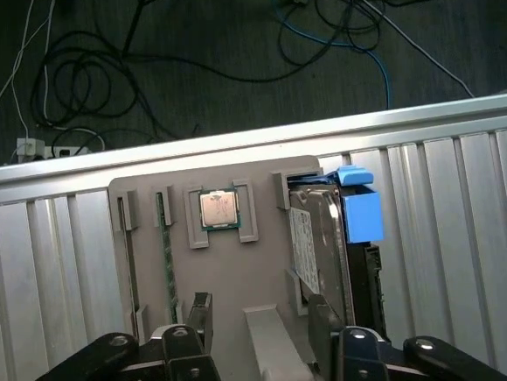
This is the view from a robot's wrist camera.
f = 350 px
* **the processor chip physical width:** 3.5 centimetres
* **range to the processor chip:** 32.5 centimetres
